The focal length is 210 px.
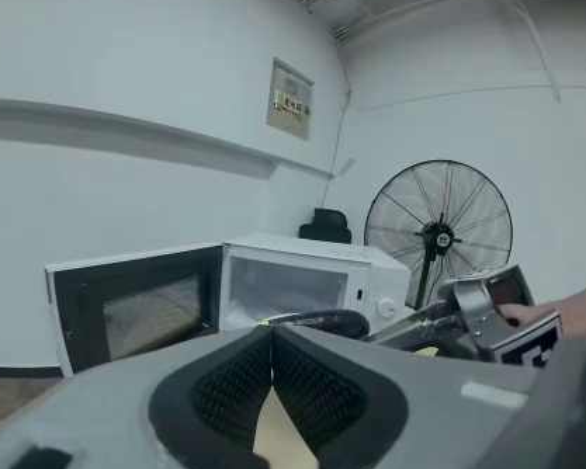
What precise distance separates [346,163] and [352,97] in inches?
27.80

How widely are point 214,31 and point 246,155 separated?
842 mm

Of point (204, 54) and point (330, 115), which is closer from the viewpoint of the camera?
point (204, 54)

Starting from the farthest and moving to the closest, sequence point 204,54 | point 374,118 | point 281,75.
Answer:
point 374,118
point 281,75
point 204,54

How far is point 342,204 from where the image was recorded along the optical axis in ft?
6.350

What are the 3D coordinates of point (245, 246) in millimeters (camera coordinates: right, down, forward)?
(-113, 29, 495)

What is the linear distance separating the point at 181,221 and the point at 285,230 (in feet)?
2.615

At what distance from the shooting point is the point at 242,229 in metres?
1.477

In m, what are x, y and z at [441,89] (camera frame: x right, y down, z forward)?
(1.227, -1.141, 1.331)

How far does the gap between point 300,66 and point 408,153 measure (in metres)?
1.126

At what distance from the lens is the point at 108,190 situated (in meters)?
0.835

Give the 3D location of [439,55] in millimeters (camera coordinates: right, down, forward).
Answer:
(1273, -1471, 1278)

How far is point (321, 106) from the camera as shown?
168.1 centimetres

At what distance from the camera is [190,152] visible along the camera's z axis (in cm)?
111.7

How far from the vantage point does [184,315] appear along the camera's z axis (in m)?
0.404

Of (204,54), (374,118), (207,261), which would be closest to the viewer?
(207,261)

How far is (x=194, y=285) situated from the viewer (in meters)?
0.425

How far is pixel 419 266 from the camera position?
112.7cm

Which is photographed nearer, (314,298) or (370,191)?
(314,298)

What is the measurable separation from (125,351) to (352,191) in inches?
75.56

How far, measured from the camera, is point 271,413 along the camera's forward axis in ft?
1.018

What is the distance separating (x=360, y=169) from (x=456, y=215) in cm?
102.5

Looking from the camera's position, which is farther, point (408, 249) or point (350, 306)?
point (408, 249)
